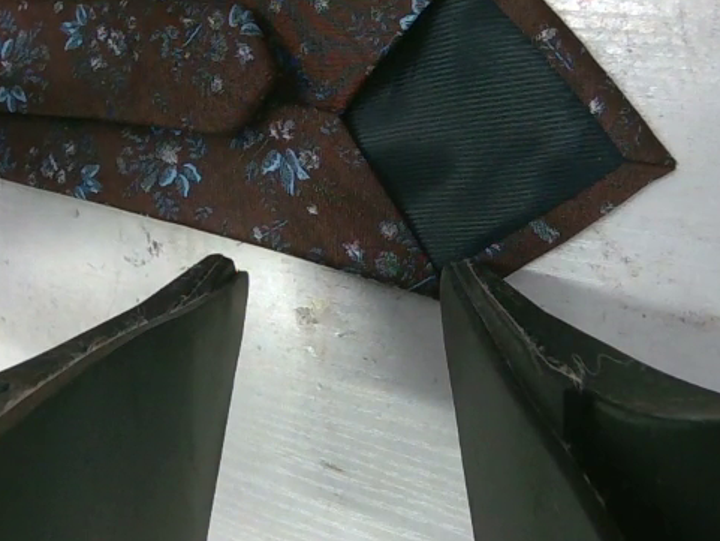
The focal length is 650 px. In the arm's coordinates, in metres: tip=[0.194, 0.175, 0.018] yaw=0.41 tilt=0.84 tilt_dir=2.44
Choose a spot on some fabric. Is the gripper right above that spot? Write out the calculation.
Fabric: pixel (355, 111)
Where the gripper would land: (360, 258)
Gap right in the picture ≈ -0.002 m
Gap up in the picture ≈ 0.036 m
Picture right, in the arm's axes = (cos(yaw), sin(yaw)) = (cos(0.41), sin(0.41)) = (0.917, 0.399)
Picture up, in the arm's axes = (-sin(yaw), cos(yaw)) = (-0.399, 0.917)
Move = gap right * picture right + gap up * picture up = -0.002 * (0.917, 0.399) + 0.036 * (-0.399, 0.917) = (-0.016, 0.032) m
New position = tip + move = (0.194, 0.175) + (-0.016, 0.032) = (0.178, 0.207) m
Length of the move = sqrt((-0.016)^2 + 0.032^2) = 0.036 m
Lined up (within 0.02 m)? 0.036 >= 0.02, so no
